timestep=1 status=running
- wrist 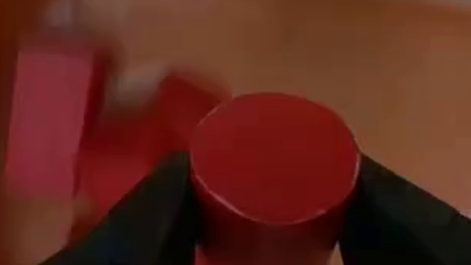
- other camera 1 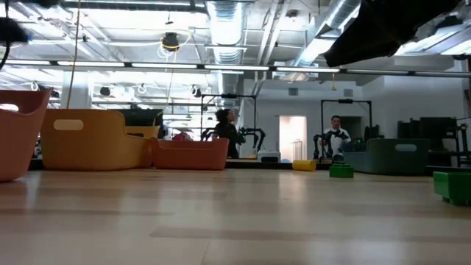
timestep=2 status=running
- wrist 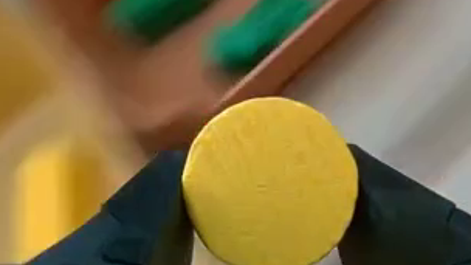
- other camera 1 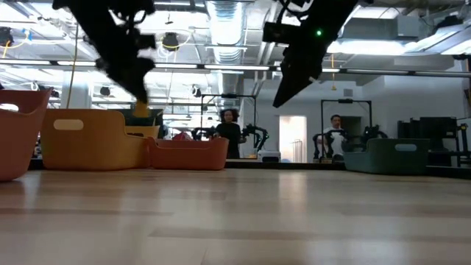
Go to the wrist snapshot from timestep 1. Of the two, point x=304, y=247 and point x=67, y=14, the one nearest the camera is point x=304, y=247.
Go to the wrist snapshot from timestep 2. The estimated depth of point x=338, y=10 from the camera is 0.26 m.
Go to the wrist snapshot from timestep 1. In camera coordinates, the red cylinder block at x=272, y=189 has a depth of 0.08 m.
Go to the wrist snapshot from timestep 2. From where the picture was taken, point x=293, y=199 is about 0.08 m away.
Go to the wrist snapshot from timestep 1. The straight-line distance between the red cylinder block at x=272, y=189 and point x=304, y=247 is 0.01 m.
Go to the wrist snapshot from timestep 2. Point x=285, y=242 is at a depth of 0.08 m.
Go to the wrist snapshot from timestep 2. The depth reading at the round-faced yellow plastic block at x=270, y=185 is 0.08 m.
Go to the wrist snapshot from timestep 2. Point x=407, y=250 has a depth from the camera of 0.07 m.
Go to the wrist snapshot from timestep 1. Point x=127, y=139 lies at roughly 0.20 m from the camera.
